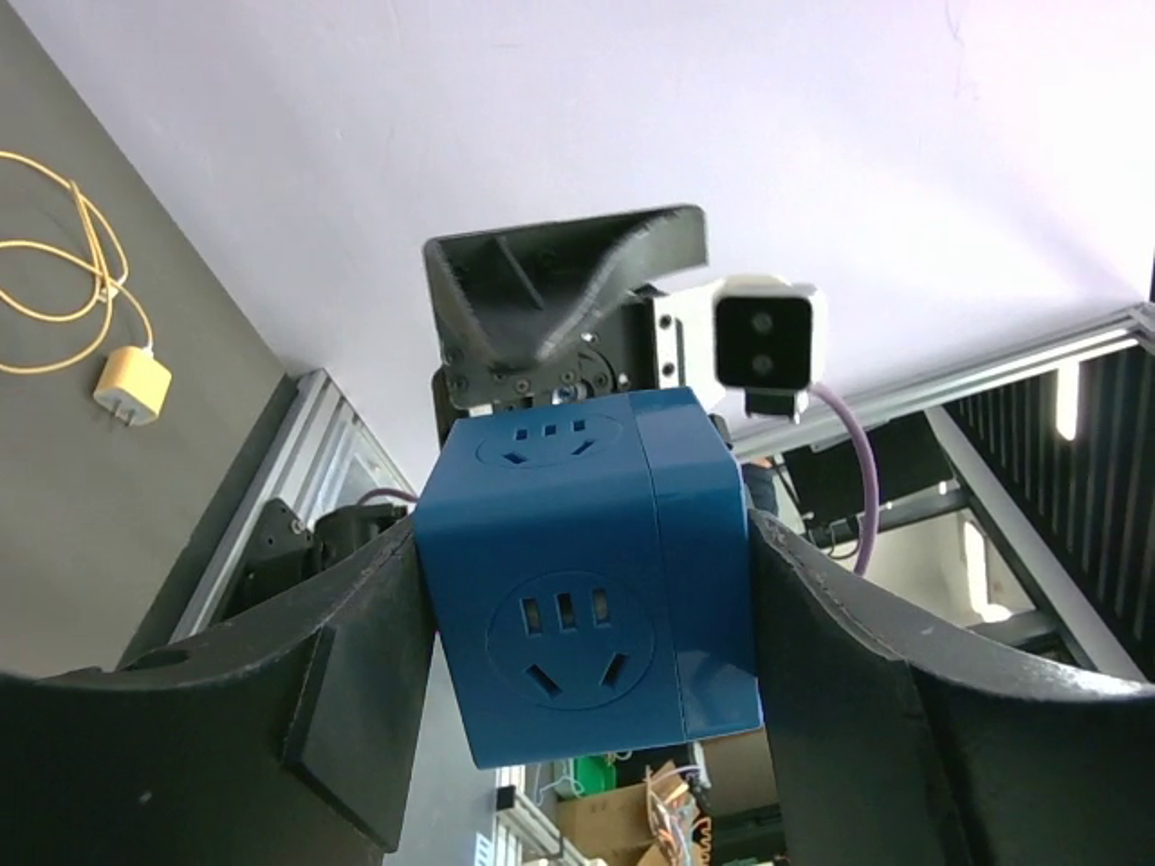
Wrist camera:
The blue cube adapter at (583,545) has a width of 58 millimetres.
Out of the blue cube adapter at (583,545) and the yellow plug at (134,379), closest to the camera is the blue cube adapter.
